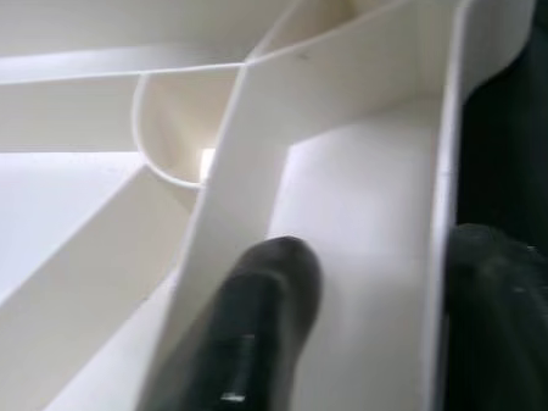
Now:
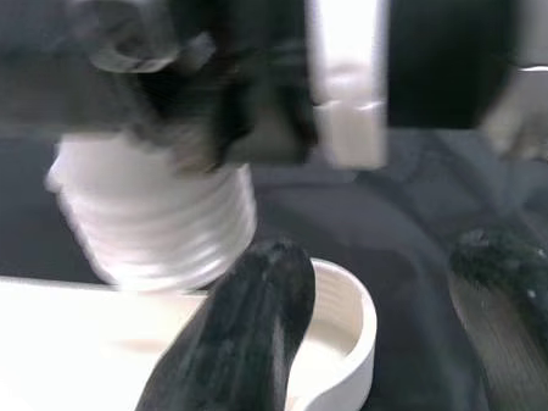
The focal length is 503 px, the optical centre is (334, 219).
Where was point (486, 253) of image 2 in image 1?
on the gripper
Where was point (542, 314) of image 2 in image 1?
on the gripper
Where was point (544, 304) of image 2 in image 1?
on the gripper
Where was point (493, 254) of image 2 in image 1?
on the gripper
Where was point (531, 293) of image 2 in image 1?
on the gripper
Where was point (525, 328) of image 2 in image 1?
on the gripper
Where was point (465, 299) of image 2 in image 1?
on the gripper
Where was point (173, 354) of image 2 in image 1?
on the gripper
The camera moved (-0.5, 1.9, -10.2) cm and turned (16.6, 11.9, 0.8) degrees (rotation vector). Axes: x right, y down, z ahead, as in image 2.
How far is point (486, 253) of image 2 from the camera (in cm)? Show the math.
In image 1: it moves with the camera, so can't triangulate
Depth by eye ≈ 8.4 cm
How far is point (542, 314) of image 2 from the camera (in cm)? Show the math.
In image 1: it moves with the camera, so can't triangulate
Depth by eye ≈ 6.6 cm
